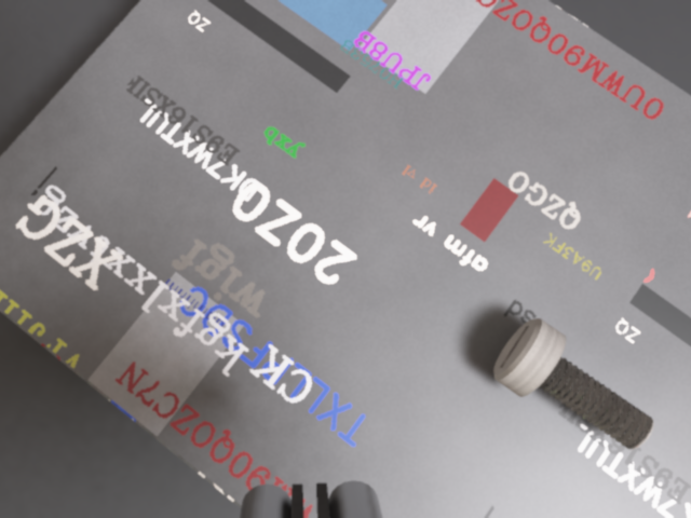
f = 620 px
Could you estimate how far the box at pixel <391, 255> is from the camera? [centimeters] 17 centimetres
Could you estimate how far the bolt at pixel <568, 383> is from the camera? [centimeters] 16 centimetres
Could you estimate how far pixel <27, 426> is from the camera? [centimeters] 19 centimetres
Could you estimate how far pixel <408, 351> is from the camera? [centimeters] 17 centimetres
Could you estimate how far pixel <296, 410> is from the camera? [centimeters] 16 centimetres
